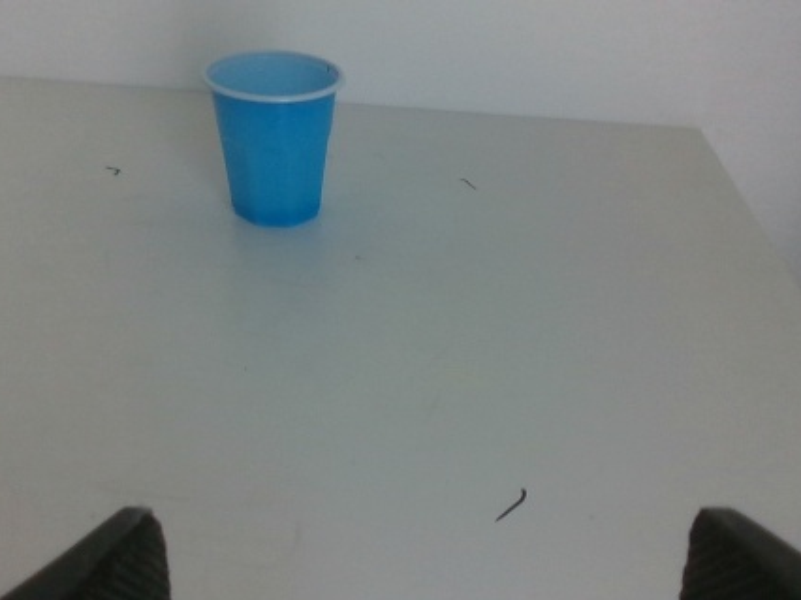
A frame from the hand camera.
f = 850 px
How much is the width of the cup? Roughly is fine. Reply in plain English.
For the cup, the width is 6 centimetres.
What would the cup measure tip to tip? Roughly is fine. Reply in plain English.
In real life, the cup is about 10 centimetres long.
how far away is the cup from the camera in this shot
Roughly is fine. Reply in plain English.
In this image, the depth of the cup is roughly 45 centimetres.
